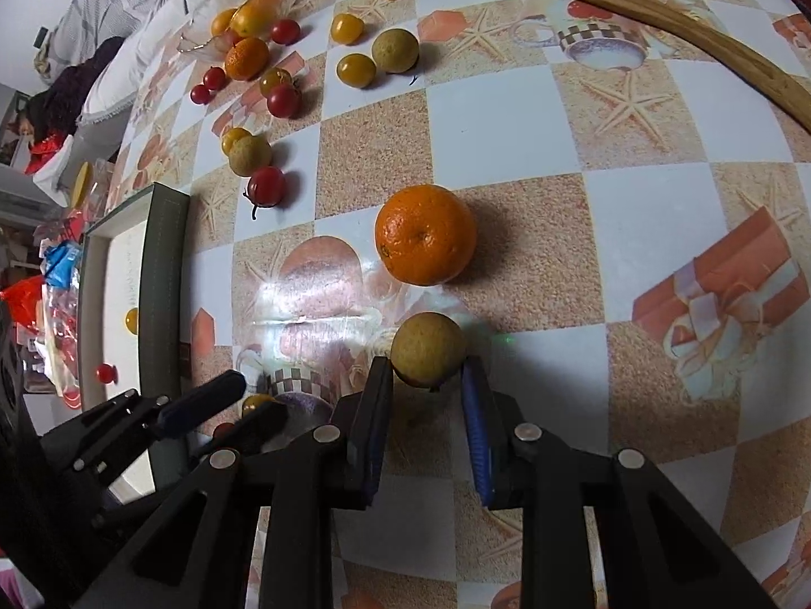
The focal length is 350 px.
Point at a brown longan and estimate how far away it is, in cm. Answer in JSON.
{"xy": [428, 350], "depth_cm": 11.1}
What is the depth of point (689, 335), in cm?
11.0
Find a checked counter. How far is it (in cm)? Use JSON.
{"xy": [547, 132], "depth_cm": 14.0}
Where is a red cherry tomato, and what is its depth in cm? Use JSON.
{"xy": [267, 186], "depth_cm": 17.0}
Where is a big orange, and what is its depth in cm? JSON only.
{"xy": [426, 234], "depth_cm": 12.0}
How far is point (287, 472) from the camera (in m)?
0.06
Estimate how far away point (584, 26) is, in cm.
13.8
